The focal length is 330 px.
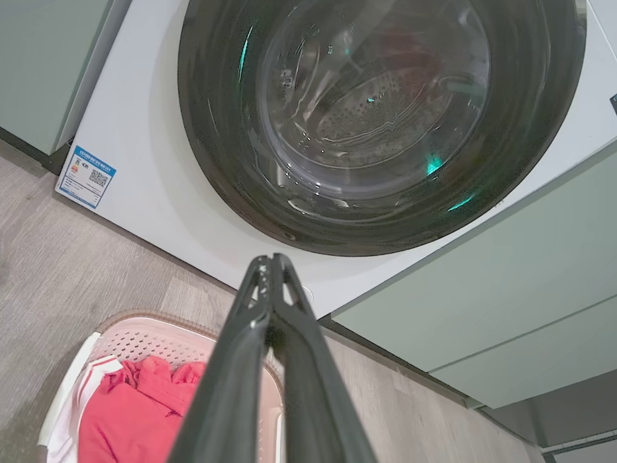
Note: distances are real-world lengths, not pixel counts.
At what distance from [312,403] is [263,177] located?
441mm

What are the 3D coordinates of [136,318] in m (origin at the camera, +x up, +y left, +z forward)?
(-0.112, 0.219, 0.396)

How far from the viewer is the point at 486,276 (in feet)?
2.279

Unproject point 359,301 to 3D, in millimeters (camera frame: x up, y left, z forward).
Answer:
(-160, -115, 754)

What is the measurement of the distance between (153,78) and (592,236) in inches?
31.29

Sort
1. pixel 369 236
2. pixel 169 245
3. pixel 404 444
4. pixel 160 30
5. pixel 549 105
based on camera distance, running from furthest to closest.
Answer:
1. pixel 404 444
2. pixel 169 245
3. pixel 369 236
4. pixel 549 105
5. pixel 160 30

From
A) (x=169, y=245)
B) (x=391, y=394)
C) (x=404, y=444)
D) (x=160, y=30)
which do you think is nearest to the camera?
(x=160, y=30)

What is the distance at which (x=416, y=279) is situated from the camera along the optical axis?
0.698m

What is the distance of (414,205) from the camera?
20.44 inches

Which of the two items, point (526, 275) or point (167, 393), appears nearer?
point (167, 393)

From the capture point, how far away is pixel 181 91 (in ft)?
1.281

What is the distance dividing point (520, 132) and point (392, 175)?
0.172 meters

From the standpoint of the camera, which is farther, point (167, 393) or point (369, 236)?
point (369, 236)

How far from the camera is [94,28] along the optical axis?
0.367 metres

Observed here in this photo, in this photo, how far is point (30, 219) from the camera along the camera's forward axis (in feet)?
1.638

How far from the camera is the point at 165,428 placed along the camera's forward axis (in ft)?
1.349

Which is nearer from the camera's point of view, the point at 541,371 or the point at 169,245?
the point at 169,245

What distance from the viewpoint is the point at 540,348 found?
91.8 cm

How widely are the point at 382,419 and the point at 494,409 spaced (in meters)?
0.645

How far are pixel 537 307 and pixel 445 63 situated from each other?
2.104 ft

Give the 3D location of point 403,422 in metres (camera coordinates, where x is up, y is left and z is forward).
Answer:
(-0.522, -0.258, 0.911)

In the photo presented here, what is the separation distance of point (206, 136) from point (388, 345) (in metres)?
0.723

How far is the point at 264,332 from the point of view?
0.270 feet
